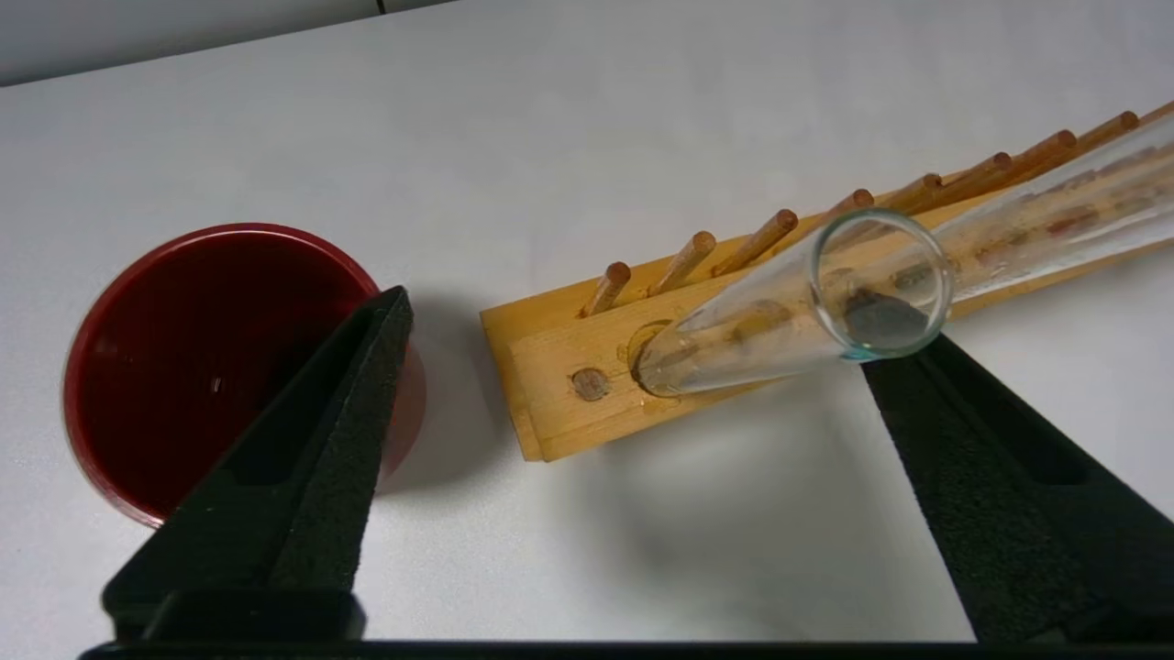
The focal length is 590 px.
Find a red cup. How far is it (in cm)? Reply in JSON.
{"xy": [214, 317], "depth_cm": 18.4}
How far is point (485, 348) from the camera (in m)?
0.250
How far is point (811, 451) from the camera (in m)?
0.255
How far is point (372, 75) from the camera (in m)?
0.272
